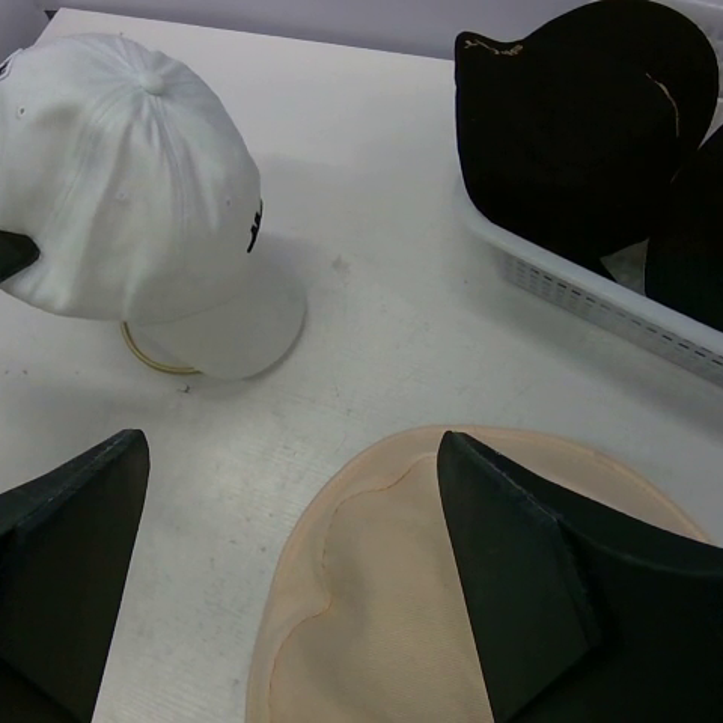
If the tan hat at column 366, row 633 were in the middle of the frame, which direction, left or right, would the camera turn to put the black bucket hat at column 582, row 116 there instead?
Right.
Which way should the black bucket hat at column 582, row 116 slide to reach the nearer side edge of the photo, left or right?
Right.
If the picture were mirrored top-to-bottom, would the tan hat at column 366, row 633 then sit nearer the bottom edge than the black bucket hat at column 582, row 116?
No.
With view-space z negative in front of the camera, would the tan hat at column 366, row 633 or the black bucket hat at column 582, row 116 have a z of smaller magnitude? Answer the black bucket hat at column 582, row 116 or the tan hat at column 366, row 633.
The tan hat.
Is the sign of range_to(the black bucket hat at column 582, row 116) minus range_to(the tan hat at column 366, row 633) positive or negative?
Positive.
